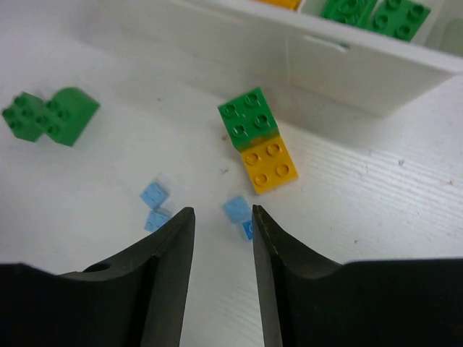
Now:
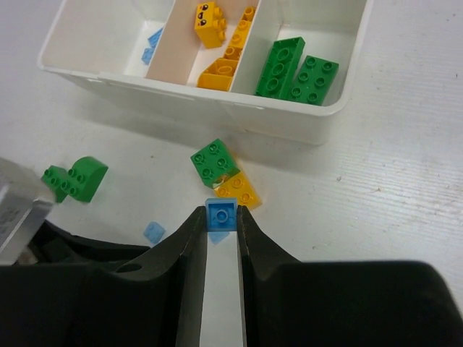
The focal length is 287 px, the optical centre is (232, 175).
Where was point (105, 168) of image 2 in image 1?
[96, 105]
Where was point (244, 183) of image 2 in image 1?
[282, 150]
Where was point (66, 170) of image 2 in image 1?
[44, 101]
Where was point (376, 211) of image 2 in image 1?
[442, 209]
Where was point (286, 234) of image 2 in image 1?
[323, 221]
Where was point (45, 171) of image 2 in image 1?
[15, 99]
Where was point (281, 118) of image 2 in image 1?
[371, 68]
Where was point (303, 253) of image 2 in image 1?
[342, 246]
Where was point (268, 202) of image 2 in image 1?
[305, 179]
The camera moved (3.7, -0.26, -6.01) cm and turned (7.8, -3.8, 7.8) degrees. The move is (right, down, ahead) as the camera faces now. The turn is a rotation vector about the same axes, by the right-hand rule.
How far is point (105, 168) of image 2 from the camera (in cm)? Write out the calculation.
Same point in image 1: (96, 105)
Lens distortion: small
With the camera's turn undone = (96, 105) rotated by (-7.8, 3.8, -7.8) degrees = (116, 163)
Shift in x = 116 − 105 = 11 px
Pixels from centre = 116 − 232 = -116 px
Depth = (focal length × move right − pixels from centre × move ahead) ÷ shift = (287 × 3.7 − (-116) × (-6.01)) ÷ 11 = (1061.9 − 697.16) ÷ 11 = 364.74 ÷ 11 = 33.2 cm
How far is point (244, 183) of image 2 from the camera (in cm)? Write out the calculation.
Same point in image 1: (282, 150)
Lens distortion: small
With the camera's turn undone = (282, 150) rotated by (-7.8, 3.8, -7.8) degrees = (300, 181)
Shift in x = 300 − 244 = 56 px
Pixels from centre = 300 − 232 = 68 px
Depth = (focal length × move right − pixels from centre × move ahead) ÷ shift = (287 × 3.7 − 68 × (-6.01)) ÷ 56 = (1061.9 − (-408.68)) ÷ 56 = 1470.58 ÷ 56 = 26.3 cm
